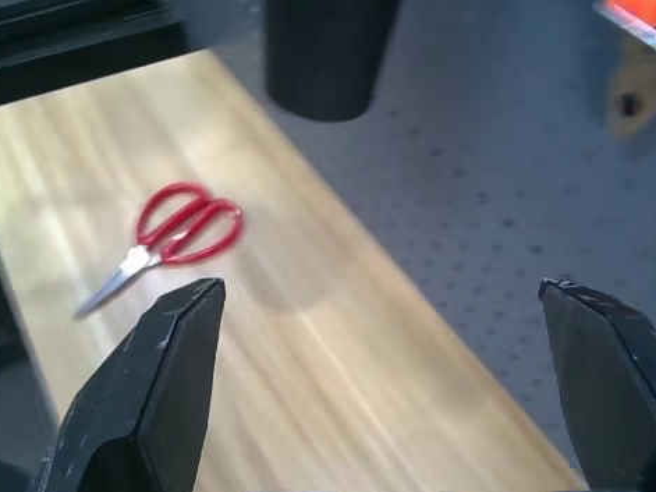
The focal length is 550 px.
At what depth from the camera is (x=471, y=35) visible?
1.019 ft

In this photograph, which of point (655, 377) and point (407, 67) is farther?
point (407, 67)

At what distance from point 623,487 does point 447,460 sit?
0.32 meters

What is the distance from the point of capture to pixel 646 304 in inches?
10.82

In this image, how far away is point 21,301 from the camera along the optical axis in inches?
17.36

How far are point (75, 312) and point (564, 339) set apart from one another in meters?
0.41

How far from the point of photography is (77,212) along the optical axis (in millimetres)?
504

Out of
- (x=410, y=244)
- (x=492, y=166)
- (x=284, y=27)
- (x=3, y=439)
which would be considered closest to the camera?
(x=284, y=27)

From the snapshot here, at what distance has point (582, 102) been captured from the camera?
265mm

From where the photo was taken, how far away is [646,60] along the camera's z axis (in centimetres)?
20.9

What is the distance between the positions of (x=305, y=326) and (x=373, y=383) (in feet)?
0.24

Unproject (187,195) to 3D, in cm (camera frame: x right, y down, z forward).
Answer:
(-13.2, -4.8, 52.9)

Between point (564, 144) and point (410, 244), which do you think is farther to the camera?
point (410, 244)

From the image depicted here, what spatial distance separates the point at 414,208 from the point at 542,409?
6.80 inches

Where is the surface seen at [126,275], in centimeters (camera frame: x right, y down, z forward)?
(-16.7, 2.4, 46.1)

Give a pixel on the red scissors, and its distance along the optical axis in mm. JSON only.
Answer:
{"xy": [172, 233], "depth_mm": 499}

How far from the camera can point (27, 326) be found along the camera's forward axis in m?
0.43

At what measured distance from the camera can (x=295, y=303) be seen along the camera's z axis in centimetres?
46.0
